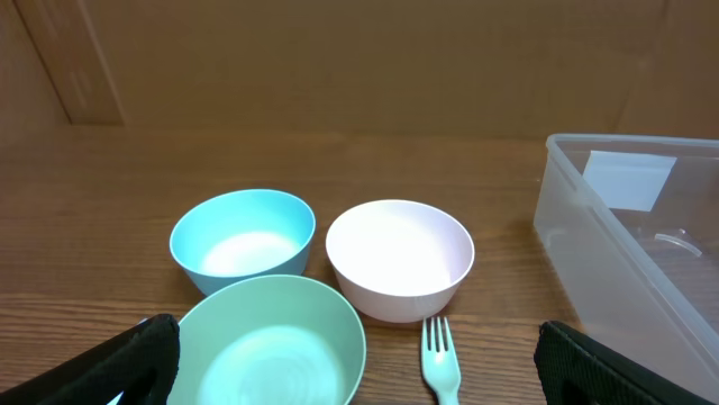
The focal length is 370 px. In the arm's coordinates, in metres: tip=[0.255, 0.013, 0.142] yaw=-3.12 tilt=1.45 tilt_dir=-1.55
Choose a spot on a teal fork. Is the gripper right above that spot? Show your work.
Teal fork: at (440, 365)
Spot straight below the gripper: below the picture
Error right in the picture ≈ 0.059 m
Error up in the picture ≈ 0.086 m
Picture right, in the arm's axes = (cos(yaw), sin(yaw)) = (cos(-3.12), sin(-3.12)) = (-1.000, -0.022)
Picture up, in the arm's axes = (-sin(yaw), cos(yaw)) = (0.022, -1.000)
Move = error right · picture right + error up · picture up = 0.059 · (-1.000, -0.022) + 0.086 · (0.022, -1.000) = (-0.057, -0.087) m
Goal = tip + move = (0.255, 0.013) + (-0.057, -0.087) = (0.198, -0.074) m
Length of the move = √((-0.057)² + (-0.087)²) = 0.104 m
Lined up (within 0.02 m)? 0.104 ≥ 0.02, so no
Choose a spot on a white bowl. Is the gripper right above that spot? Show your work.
White bowl: at (400, 246)
Spot straight below the gripper: below the picture
Error right in the picture ≈ 0.041 m
Error up in the picture ≈ 0.205 m
Picture right, in the arm's axes = (cos(yaw), sin(yaw)) = (cos(-3.12), sin(-3.12)) = (-1.000, -0.022)
Picture up, in the arm's axes = (-sin(yaw), cos(yaw)) = (0.022, -1.000)
Move = error right · picture right + error up · picture up = 0.041 · (-1.000, -0.022) + 0.205 · (0.022, -1.000) = (-0.036, -0.206) m
Goal = tip + move = (0.255, 0.013) + (-0.036, -0.206) = (0.219, -0.193) m
Length of the move = √((-0.036)² + (-0.206)²) = 0.209 m
Lined up (within 0.02 m)? 0.209 ≥ 0.02, so no
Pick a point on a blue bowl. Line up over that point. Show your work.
Blue bowl: at (240, 237)
Spot straight below the gripper: below the picture
Error right in the picture ≈ -0.114 m
Error up in the picture ≈ 0.222 m
Picture right, in the arm's axes = (cos(yaw), sin(yaw)) = (cos(-3.12), sin(-3.12)) = (-1.000, -0.022)
Picture up, in the arm's axes = (-sin(yaw), cos(yaw)) = (0.022, -1.000)
Move = error right · picture right + error up · picture up = -0.114 · (-1.000, -0.022) + 0.222 · (0.022, -1.000) = (0.119, -0.219) m
Goal = tip + move = (0.255, 0.013) + (0.119, -0.219) = (0.374, -0.206) m
Length of the move = √(0.119² + (-0.219)²) = 0.249 m
Lined up before the move (within 0.02 m)? 0.249 ≥ 0.02, so no
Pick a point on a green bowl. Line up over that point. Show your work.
Green bowl: at (273, 344)
Spot straight below the gripper: below the picture
Error right in the picture ≈ -0.059 m
Error up in the picture ≈ 0.103 m
Picture right, in the arm's axes = (cos(yaw), sin(yaw)) = (cos(-3.12), sin(-3.12)) = (-1.000, -0.022)
Picture up, in the arm's axes = (-sin(yaw), cos(yaw)) = (0.022, -1.000)
Move = error right · picture right + error up · picture up = -0.059 · (-1.000, -0.022) + 0.103 · (0.022, -1.000) = (0.061, -0.102) m
Goal = tip + move = (0.255, 0.013) + (0.061, -0.102) = (0.316, -0.089) m
Length of the move = √(0.061² + (-0.102)²) = 0.119 m
Lined up before the move (within 0.02 m)? 0.119 ≥ 0.02, so no
